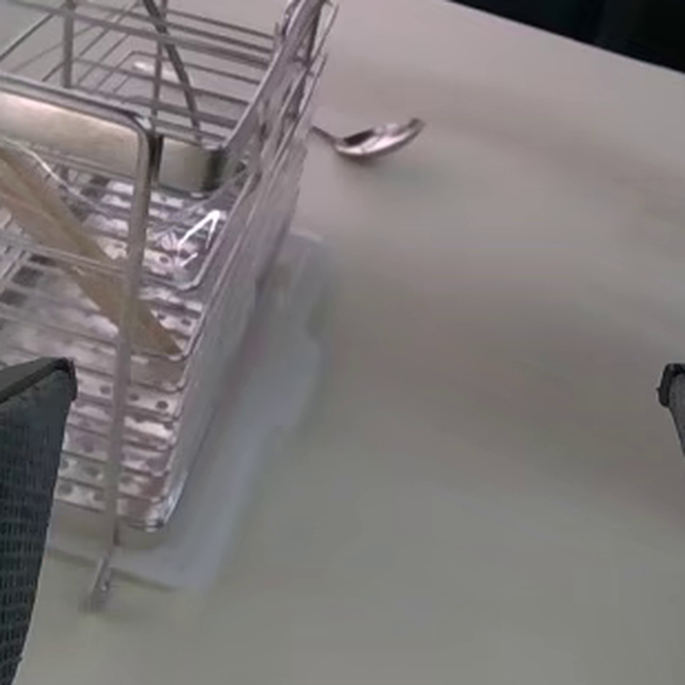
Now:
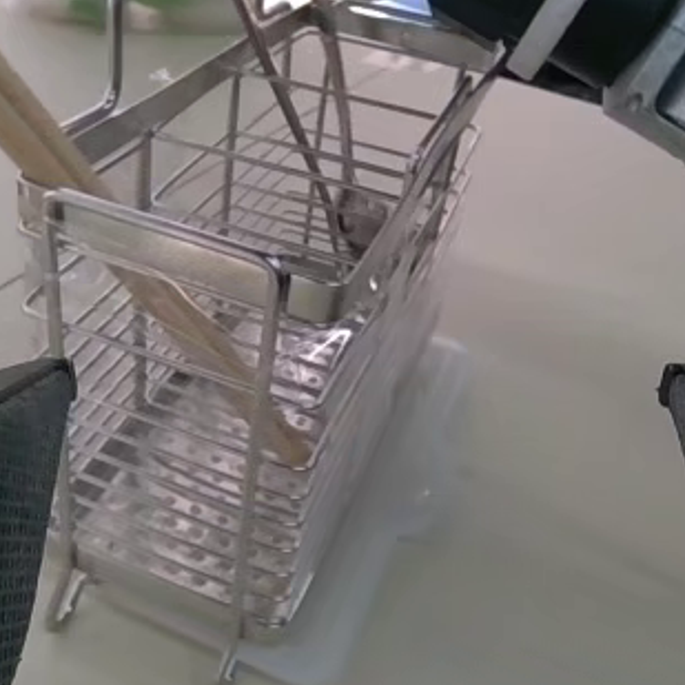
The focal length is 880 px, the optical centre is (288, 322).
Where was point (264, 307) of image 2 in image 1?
[134, 175]
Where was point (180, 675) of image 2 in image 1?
[52, 589]
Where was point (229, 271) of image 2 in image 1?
[90, 135]
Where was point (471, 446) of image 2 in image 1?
[336, 335]
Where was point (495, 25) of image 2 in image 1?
moved
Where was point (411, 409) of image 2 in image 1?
[273, 300]
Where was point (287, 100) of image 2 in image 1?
out of view
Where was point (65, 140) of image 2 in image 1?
out of view
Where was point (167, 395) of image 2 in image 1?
[13, 296]
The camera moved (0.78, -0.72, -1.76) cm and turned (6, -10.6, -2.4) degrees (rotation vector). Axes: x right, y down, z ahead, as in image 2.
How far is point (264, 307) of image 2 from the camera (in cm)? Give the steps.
Match in image 1: (134, 175)
Lens distortion: small
Without the rotation = (134, 175) rotated by (-6, 10.6, 2.4) degrees = (303, 267)
Shift in y = 267 - 307 = -40 px
Pixels from centre = 267 - 322 = -55 px
Depth = (focal length · move down - pixels from centre · move ahead) / shift = (880 · (-0.72) - (-55) · (-1.76)) / (-40) = (-633.6 - 96.8) / (-40) = -730.4 / (-40) = 18.3 cm
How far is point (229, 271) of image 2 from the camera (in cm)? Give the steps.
Match in image 1: (90, 135)
Lens distortion: small
Without the rotation = (90, 135) rotated by (-6, 10.6, 2.4) degrees = (264, 228)
Shift in y = 228 - 271 = -43 px
Pixels from centre = 228 - 322 = -94 px
Depth = (focal length · move down - pixels from centre · move ahead) / shift = (880 · (-0.72) - (-94) · (-1.76)) / (-43) = (-633.6 - 165.44) / (-43) = -799.04 / (-43) = 18.6 cm
